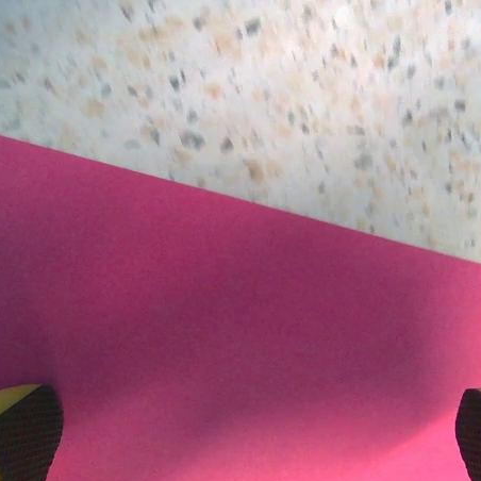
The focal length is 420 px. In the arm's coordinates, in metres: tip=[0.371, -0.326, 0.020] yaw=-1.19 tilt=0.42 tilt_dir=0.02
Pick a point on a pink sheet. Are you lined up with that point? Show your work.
Pink sheet: pixel (245, 355)
Going straight down, the gripper lands at: (252, 393)
Error right in the picture ≈ -0.002 m
Error up in the picture ≈ 0.009 m
Picture right, in the arm's axes = (cos(yaw), sin(yaw)) = (cos(-1.19), sin(-1.19)) = (0.372, -0.928)
Picture up, in the arm's axes = (-sin(yaw), cos(yaw)) = (0.928, 0.372)
Move = error right · picture right + error up · picture up = -0.002 · (0.372, -0.928) + 0.009 · (0.928, 0.372) = (0.008, 0.005) m
Target = tip + move = (0.371, -0.326) + (0.008, 0.005) = (0.379, -0.321) m
Length of the move = √(0.008² + 0.005²) = 0.009 m
Lined up (within 0.02 m)? 0.009 < 0.02, so yes
